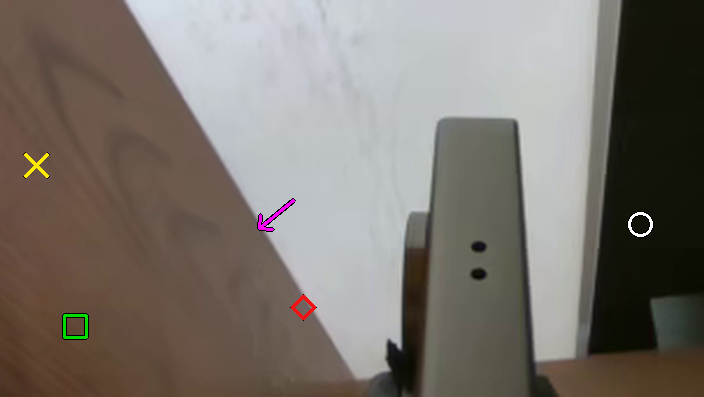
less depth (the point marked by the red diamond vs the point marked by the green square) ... The point marked by the green square
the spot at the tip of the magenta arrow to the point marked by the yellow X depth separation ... 38.5 cm
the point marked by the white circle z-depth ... 123.7 cm
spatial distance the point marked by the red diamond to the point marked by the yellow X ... 56.4 cm
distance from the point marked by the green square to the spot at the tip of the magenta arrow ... 36.6 cm
